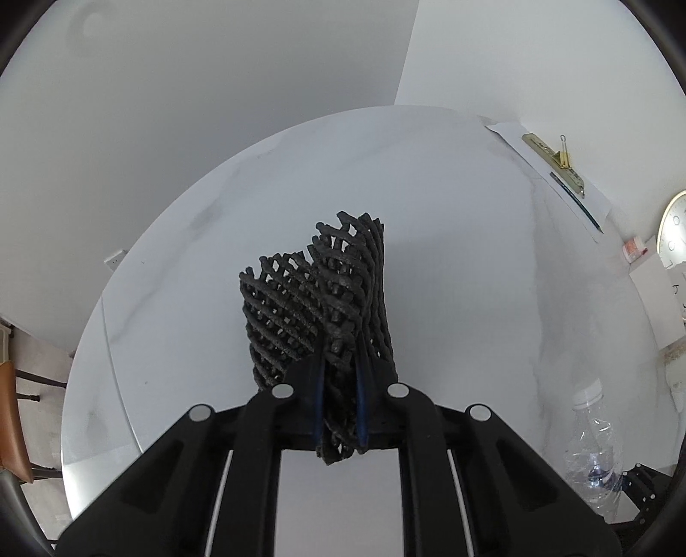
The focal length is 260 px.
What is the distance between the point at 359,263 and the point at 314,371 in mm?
55

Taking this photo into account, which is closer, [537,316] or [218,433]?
[218,433]

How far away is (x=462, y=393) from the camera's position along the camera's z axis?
16.5 cm

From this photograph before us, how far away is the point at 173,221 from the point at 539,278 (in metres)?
0.373

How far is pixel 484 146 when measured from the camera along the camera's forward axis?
329 millimetres

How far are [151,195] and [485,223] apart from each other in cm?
75.0

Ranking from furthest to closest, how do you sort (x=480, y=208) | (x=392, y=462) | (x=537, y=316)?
1. (x=480, y=208)
2. (x=537, y=316)
3. (x=392, y=462)

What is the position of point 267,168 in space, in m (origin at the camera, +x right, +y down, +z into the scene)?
(-0.073, -0.114, 0.249)

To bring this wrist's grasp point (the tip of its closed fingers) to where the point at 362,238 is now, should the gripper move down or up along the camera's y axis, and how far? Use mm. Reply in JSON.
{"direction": "up", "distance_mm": 56}

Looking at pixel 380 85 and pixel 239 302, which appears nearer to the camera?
pixel 239 302

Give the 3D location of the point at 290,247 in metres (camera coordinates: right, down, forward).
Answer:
(-0.037, -0.025, 0.207)

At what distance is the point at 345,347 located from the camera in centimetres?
10.6

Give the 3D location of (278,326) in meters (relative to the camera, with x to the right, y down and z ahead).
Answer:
(-0.025, 0.020, 0.107)

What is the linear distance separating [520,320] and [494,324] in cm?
3.3

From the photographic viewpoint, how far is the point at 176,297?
0.178m

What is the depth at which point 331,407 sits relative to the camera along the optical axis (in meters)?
0.098

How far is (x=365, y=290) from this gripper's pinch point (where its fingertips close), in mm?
34

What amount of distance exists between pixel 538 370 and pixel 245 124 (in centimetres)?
74.7

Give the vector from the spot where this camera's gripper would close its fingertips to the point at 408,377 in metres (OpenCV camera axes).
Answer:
(0.049, 0.033, 0.038)

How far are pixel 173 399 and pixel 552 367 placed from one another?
31.9 centimetres

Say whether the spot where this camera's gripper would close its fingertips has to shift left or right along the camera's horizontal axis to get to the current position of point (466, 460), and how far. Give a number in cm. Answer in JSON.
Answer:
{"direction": "right", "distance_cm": 3.6}

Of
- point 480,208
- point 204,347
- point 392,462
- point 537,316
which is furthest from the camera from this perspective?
point 480,208

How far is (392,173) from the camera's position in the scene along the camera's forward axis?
0.858 ft

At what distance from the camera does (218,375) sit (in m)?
0.156

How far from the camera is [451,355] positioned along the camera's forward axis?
178mm

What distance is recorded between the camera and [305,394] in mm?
79
